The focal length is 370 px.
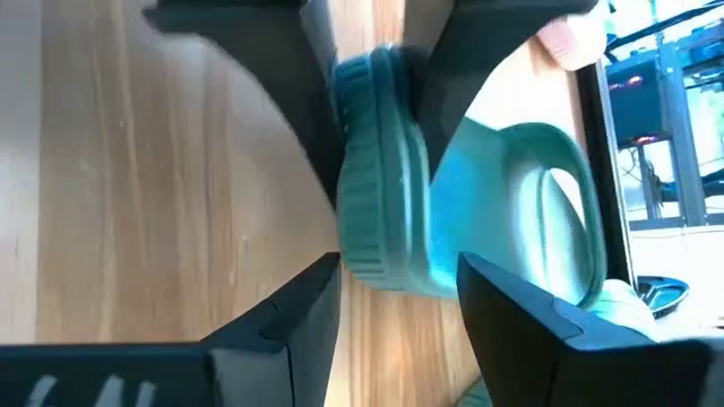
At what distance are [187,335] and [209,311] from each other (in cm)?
1.0

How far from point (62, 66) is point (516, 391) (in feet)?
0.499

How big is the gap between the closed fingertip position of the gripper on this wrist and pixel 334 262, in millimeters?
24

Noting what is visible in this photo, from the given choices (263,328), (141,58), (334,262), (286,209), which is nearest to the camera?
(263,328)

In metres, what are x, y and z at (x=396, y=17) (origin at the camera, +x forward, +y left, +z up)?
(0.214, -0.017, 0.110)

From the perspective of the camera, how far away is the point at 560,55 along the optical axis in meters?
0.382

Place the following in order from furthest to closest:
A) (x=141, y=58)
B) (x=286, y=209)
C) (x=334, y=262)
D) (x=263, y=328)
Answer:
(x=286, y=209) > (x=141, y=58) > (x=334, y=262) > (x=263, y=328)

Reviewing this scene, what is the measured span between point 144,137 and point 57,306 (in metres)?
0.057

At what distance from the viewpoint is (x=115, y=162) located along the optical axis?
0.117m

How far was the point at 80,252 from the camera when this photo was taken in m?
0.109

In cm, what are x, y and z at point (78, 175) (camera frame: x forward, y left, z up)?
(11.1, 8.9, 0.9)

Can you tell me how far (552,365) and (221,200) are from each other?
11.9 centimetres

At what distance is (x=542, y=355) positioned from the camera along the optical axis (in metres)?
0.063

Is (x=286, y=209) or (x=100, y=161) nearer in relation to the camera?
(x=100, y=161)

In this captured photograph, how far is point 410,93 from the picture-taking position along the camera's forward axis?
0.337ft

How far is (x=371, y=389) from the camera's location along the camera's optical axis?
17.0 cm

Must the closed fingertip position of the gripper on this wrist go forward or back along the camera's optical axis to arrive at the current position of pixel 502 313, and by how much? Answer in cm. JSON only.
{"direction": "back", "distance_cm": 3.3}

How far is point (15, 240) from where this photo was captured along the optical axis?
0.328 feet

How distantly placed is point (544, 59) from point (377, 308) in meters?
0.327

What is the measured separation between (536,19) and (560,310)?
2.14 inches

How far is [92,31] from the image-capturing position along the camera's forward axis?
117mm

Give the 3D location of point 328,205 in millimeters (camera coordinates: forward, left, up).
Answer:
(167, 18, 0)

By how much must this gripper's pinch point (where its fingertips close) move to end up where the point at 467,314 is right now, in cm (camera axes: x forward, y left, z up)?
(-1.4, -1.5, -1.0)

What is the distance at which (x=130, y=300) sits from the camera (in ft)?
0.378

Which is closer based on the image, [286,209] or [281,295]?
[281,295]

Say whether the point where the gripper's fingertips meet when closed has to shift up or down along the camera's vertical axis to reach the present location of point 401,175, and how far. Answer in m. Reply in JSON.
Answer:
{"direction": "up", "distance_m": 0.026}

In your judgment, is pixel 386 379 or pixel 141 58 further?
pixel 386 379
